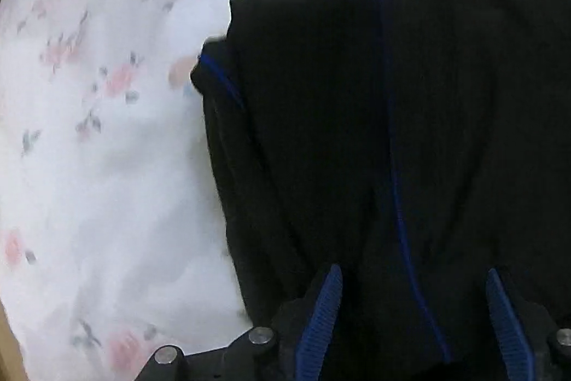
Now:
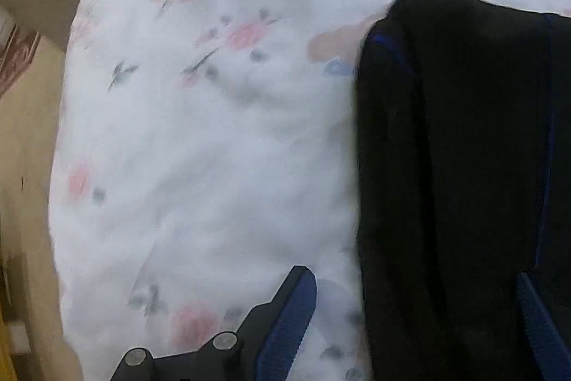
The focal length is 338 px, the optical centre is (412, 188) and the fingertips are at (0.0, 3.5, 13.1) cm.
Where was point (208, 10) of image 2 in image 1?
[89, 63]
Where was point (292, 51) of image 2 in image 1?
[157, 85]
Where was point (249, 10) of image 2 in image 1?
[121, 56]
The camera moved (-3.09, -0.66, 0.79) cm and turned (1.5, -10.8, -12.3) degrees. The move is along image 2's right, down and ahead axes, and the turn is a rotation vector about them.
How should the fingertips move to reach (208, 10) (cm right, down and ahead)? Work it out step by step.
In image 1: (89, 63)
Lens distortion: too large to triangulate
Estimated depth ≈ 13.9 cm
Right of the camera ≈ -11.0 cm
Down from the camera ≈ -9.6 cm
Offset = (right, down, depth) - fingertips = (-11.0, -9.6, 13.9) - (0.0, 3.5, 13.1) = (-11.0, -13.1, 0.8) cm
Between the fingers? no
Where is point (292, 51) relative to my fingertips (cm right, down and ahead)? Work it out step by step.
In image 1: (157, 85)
Lens distortion: too large to triangulate
Estimated depth ≈ 13.6 cm
Right of the camera ≈ -5.4 cm
Down from the camera ≈ -6.1 cm
Offset = (right, down, depth) - fingertips = (-5.4, -6.1, 13.6) - (0.0, 3.5, 13.1) = (-5.4, -9.6, 0.5) cm
Between the fingers? no
